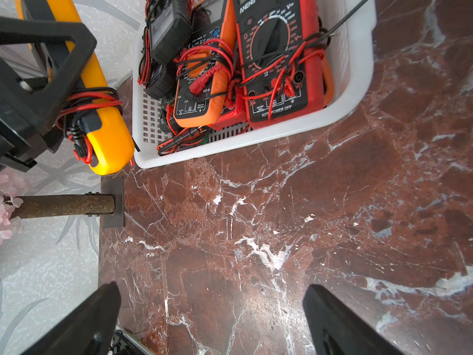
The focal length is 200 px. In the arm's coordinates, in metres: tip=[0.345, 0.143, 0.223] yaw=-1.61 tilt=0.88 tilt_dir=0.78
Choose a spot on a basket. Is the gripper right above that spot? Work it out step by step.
Basket: pixel (349, 51)
Going straight down, the gripper lands at: (322, 234)
Gap right in the image ≈ 0.049 m
Gap up in the image ≈ 0.153 m
Image right, in the arm's axes = (cos(yaw), sin(yaw)) = (cos(-1.61), sin(-1.61)) = (-0.039, -0.999)
Image up, in the arm's axes = (-sin(yaw), cos(yaw)) = (0.999, -0.039)
Move = gap right · image right + gap up · image up = 0.049 · (-0.039, -0.999) + 0.153 · (0.999, -0.039) = (0.151, -0.055) m
Target = tip + move = (0.345, 0.143) + (0.151, -0.055) = (0.496, 0.088) m
Distance to move = √(0.151² + (-0.055)²) = 0.161 m
Lined up (within 0.02 m)? 0.161 ≥ 0.02, so no
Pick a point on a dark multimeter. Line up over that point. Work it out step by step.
Dark multimeter: pixel (274, 24)
Going straight down, the gripper lands at: (322, 234)
Gap right in the image ≈ -0.014 m
Gap up in the image ≈ 0.214 m
Image right, in the arm's axes = (cos(yaw), sin(yaw)) = (cos(-1.61), sin(-1.61)) = (-0.039, -0.999)
Image up, in the arm's axes = (-sin(yaw), cos(yaw)) = (0.999, -0.039)
Move = gap right · image right + gap up · image up = -0.014 · (-0.039, -0.999) + 0.214 · (0.999, -0.039) = (0.214, 0.006) m
Target = tip + move = (0.345, 0.143) + (0.214, 0.006) = (0.559, 0.149) m
Distance to move = √(0.214² + 0.006²) = 0.214 m
Lined up before the move (within 0.02 m)? 0.214 ≥ 0.02, so no
